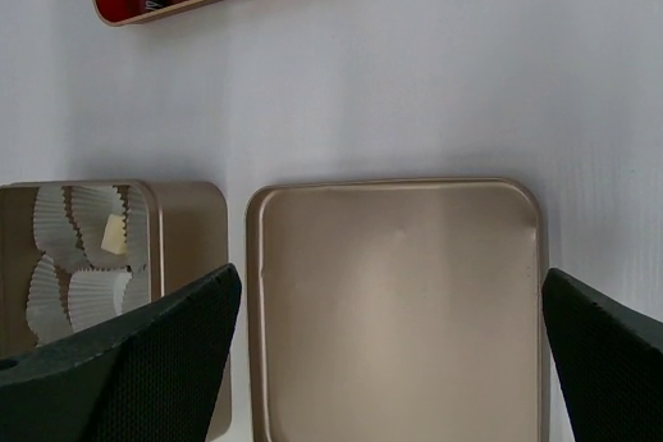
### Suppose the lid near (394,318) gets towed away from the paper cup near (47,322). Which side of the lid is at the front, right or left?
right

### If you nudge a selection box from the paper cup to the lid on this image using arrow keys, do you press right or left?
right

